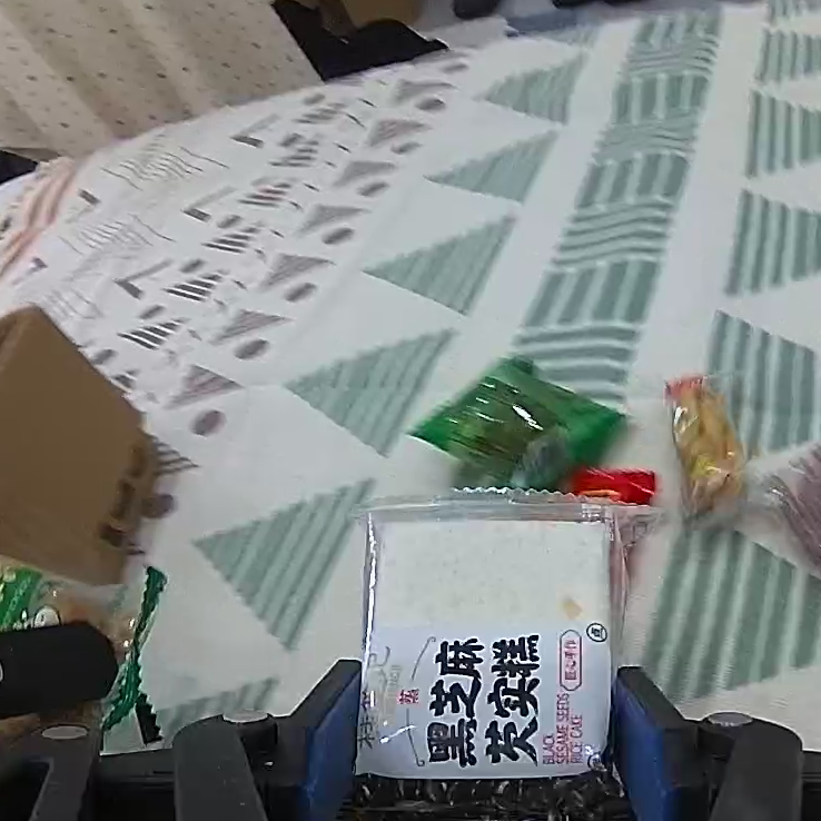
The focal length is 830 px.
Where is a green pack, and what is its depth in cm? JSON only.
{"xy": [524, 421], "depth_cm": 26.2}
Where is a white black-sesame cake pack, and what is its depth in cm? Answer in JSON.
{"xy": [491, 637], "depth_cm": 12.1}
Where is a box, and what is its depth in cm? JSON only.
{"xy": [0, 438], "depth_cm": 26.0}
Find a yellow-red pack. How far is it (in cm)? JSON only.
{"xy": [702, 442], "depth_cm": 24.5}
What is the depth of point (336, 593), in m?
0.278
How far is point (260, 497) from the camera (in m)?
0.322
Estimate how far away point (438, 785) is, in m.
0.117
